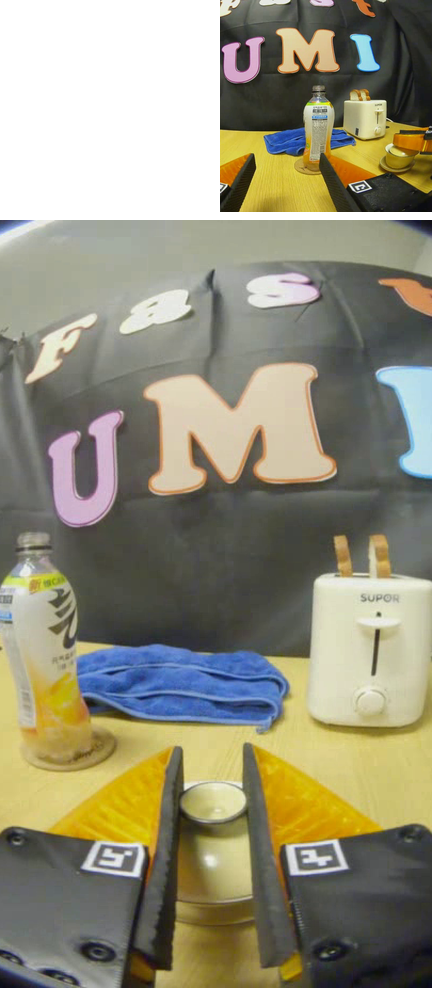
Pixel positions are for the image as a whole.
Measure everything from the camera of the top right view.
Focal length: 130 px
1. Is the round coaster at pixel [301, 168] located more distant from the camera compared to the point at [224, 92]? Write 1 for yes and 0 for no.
0
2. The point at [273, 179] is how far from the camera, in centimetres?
20.8 centimetres
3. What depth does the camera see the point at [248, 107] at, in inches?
23.1 inches
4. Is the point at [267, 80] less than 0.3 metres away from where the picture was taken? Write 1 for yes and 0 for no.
0
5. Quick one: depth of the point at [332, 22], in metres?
0.688 metres
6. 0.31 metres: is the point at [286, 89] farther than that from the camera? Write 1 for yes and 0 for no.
1
